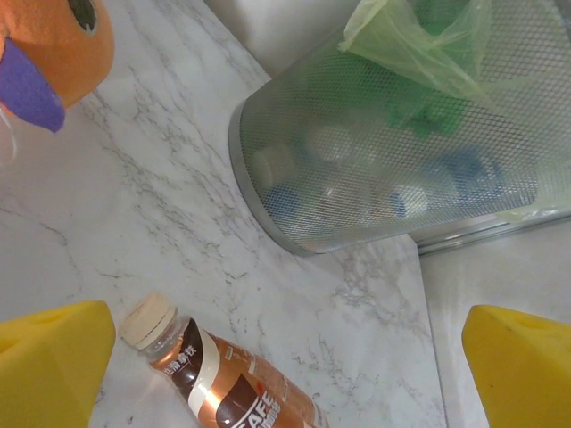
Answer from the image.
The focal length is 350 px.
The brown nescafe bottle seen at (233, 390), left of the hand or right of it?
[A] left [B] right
A
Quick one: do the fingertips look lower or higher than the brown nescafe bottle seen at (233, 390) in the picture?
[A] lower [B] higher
B
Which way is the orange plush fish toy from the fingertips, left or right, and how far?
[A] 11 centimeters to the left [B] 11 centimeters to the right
A
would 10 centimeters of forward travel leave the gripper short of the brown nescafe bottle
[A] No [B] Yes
A
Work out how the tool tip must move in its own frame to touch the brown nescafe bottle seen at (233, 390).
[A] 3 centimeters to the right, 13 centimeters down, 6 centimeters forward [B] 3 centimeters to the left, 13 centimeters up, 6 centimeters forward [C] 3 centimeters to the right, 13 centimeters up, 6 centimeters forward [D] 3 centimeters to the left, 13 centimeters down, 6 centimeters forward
D
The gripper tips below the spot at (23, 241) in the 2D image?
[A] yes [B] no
A
